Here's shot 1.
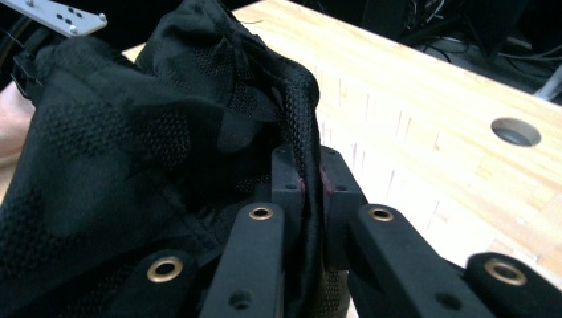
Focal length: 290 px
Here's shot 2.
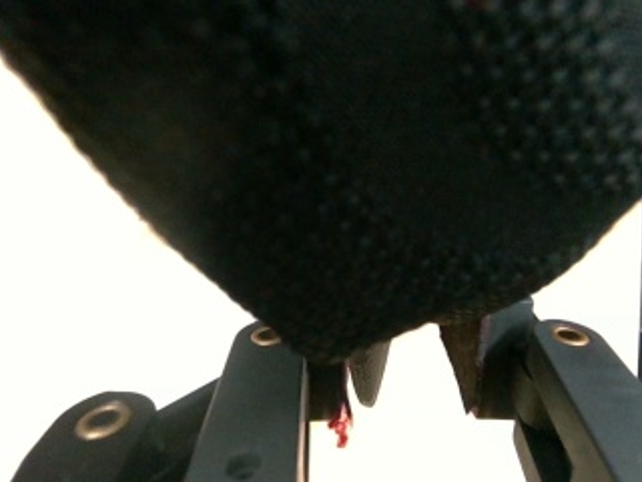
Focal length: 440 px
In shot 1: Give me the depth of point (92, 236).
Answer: 8.4 cm.
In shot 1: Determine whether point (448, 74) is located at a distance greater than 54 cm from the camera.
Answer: No.
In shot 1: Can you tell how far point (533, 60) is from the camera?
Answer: 161.9 cm.
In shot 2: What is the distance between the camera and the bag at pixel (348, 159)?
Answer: 4.2 cm.
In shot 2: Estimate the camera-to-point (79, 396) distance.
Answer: 23.1 cm.
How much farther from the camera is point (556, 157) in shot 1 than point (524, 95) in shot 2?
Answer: 27.6 cm.
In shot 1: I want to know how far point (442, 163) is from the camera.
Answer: 31.5 cm.
